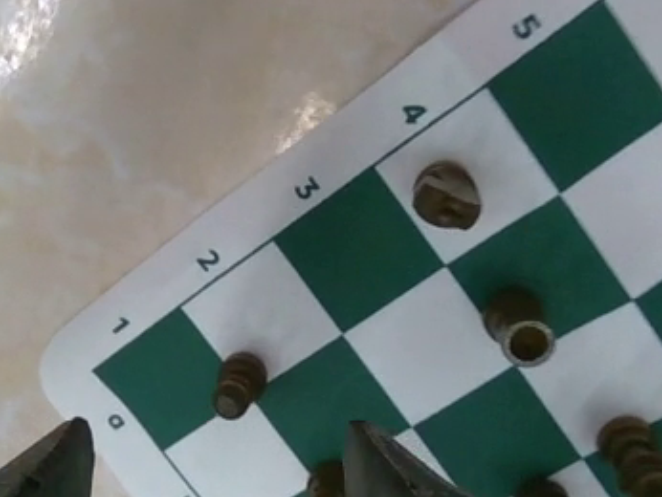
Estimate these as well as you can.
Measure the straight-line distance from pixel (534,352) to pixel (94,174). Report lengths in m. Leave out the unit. 0.141
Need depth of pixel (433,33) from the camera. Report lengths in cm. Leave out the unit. 22.1
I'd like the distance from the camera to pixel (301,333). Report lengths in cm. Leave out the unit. 23.5
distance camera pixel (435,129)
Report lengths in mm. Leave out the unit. 223
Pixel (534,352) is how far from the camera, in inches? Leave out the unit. 7.9
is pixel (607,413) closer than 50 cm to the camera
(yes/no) yes
